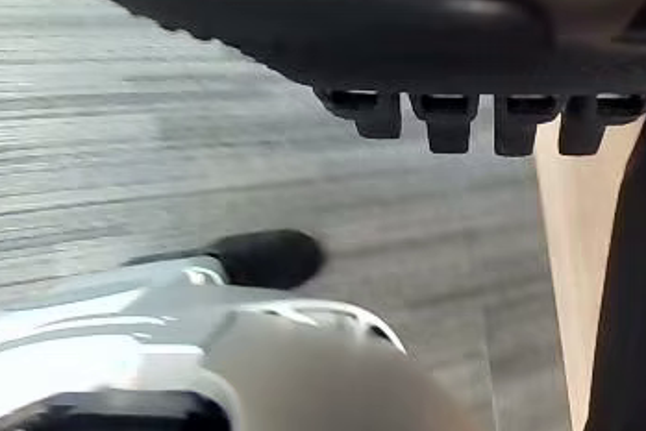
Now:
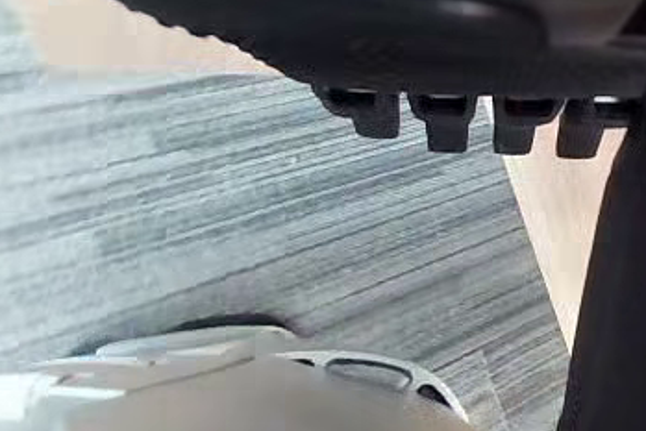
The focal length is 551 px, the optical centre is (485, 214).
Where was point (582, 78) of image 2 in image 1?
on the gripper
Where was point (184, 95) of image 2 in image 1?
hidden
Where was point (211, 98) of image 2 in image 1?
hidden
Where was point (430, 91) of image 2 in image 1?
on the gripper
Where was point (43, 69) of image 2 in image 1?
out of view
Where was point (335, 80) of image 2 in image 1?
on the gripper
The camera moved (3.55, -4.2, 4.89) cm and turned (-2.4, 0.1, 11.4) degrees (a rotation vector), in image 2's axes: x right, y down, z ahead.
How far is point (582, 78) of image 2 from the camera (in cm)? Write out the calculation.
Match in image 1: it moves with the camera, so can't triangulate
Depth by eye ~ 6.4 cm
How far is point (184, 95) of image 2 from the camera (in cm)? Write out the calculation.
Match in image 1: hidden, so can't triangulate
Depth by eye ~ 54.3 cm
